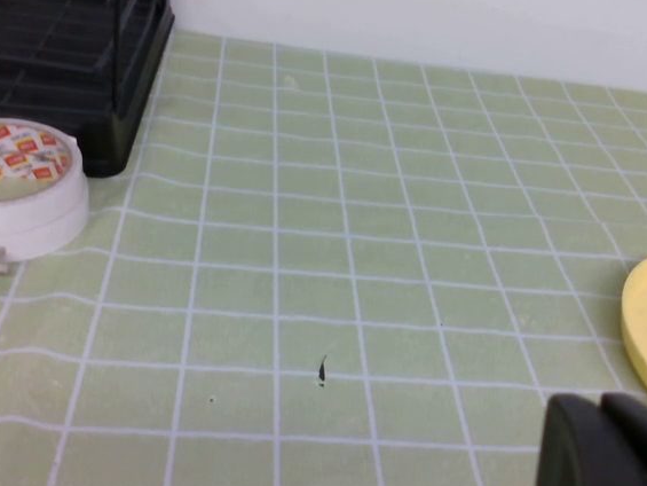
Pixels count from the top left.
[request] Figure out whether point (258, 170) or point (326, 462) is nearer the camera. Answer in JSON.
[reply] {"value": "point (326, 462)"}
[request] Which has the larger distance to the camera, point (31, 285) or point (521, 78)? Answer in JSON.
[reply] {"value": "point (521, 78)"}
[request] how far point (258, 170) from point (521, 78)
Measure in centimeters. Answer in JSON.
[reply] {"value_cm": 30.6}
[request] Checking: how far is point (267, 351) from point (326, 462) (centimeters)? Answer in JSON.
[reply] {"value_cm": 6.8}
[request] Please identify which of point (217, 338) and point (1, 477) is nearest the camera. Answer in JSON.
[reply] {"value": "point (1, 477)"}
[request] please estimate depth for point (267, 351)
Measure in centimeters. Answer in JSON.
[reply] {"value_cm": 35.9}
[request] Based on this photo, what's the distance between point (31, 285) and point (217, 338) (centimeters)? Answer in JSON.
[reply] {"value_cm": 10.1}
